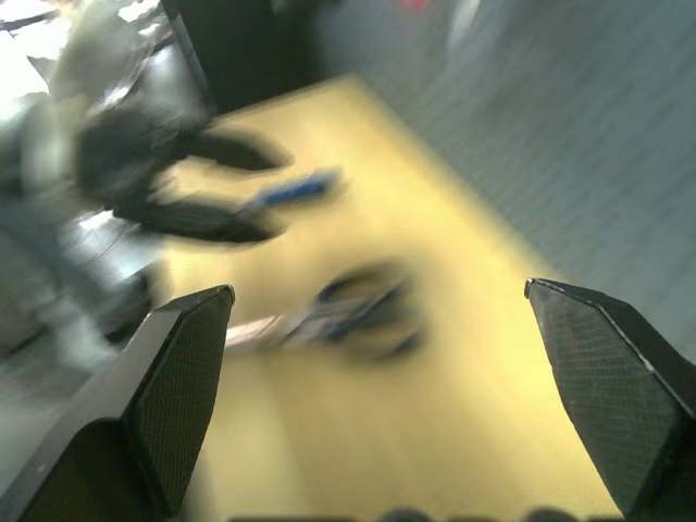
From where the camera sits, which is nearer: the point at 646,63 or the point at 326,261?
the point at 646,63

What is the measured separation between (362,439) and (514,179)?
0.252 meters

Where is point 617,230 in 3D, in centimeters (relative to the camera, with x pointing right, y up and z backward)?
(19.2, 2.2, -29.8)

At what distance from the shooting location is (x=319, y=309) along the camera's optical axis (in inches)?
13.23

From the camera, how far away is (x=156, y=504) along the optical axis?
0.068m

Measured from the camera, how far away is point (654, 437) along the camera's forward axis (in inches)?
2.48

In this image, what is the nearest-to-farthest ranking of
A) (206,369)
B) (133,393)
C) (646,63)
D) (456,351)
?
(133,393), (206,369), (646,63), (456,351)

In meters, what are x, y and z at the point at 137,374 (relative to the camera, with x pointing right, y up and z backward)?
(-0.032, -0.017, -0.065)

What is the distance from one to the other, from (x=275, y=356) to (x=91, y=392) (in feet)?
0.842

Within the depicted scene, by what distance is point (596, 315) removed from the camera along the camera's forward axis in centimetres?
7.7

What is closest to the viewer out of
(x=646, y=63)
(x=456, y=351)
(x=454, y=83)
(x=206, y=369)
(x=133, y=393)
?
(x=133, y=393)

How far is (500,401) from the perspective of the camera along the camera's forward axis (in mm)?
276

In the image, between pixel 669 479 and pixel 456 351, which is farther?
pixel 456 351

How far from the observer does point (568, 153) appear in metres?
0.307

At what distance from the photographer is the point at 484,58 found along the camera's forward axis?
337 mm

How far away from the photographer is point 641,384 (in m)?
0.065

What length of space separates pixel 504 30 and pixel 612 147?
0.374ft

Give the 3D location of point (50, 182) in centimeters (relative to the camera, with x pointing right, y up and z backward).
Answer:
(-16.2, 4.4, -23.5)

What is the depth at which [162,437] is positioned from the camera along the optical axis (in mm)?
67

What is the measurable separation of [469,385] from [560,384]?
205 millimetres

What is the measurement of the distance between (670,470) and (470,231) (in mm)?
319

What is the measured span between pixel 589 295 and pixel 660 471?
0.032m

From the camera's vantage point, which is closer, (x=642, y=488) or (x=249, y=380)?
(x=642, y=488)
